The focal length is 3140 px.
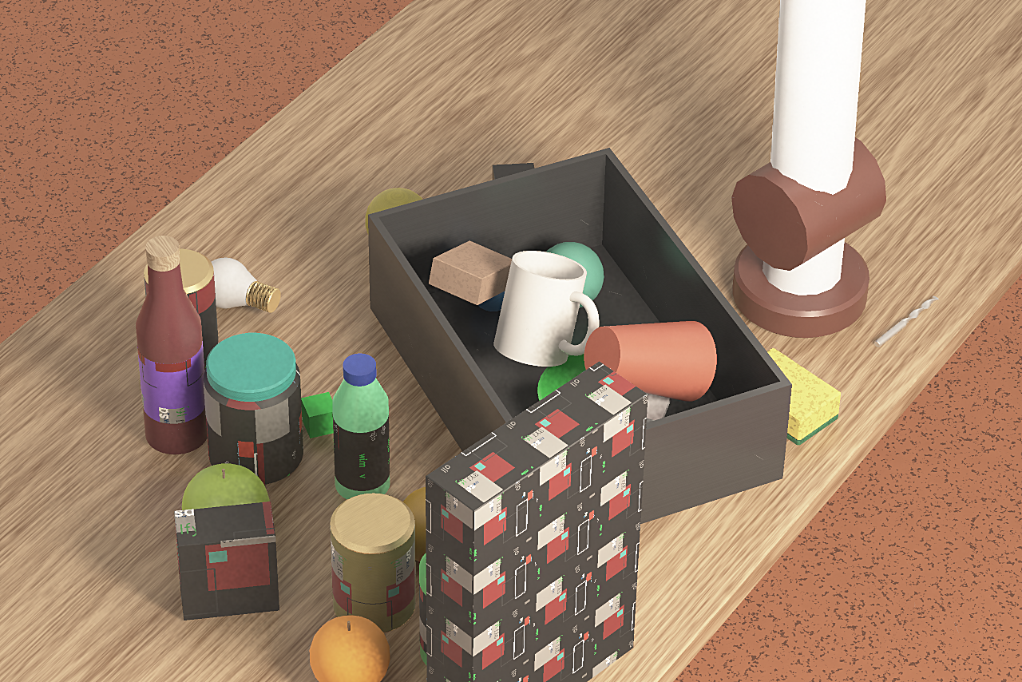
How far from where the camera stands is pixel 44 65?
469.3cm

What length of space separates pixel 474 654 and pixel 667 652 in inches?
10.14

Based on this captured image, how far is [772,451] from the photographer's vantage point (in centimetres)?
291.2

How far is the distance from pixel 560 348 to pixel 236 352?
31.2 centimetres

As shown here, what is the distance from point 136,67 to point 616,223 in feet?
5.637

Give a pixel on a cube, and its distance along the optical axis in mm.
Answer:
(318, 414), 2960 mm

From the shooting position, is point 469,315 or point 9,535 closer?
point 9,535

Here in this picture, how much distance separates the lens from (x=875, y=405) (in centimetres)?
302.1

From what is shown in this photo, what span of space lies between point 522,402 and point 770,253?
0.283 metres

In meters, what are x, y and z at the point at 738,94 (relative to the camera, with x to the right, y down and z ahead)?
(0.246, -0.266, 3.385)

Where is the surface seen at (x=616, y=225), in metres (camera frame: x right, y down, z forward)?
(0.106, -0.115, 3.138)

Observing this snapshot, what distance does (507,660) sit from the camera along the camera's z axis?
2.628 m

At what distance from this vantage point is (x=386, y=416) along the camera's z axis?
9.393ft

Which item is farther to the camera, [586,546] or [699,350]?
[699,350]

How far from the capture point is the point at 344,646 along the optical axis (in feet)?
8.840

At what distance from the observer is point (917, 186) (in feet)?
10.734

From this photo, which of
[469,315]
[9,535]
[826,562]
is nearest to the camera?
[9,535]

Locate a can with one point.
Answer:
(374,560)

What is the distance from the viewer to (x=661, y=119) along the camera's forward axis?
131.92 inches
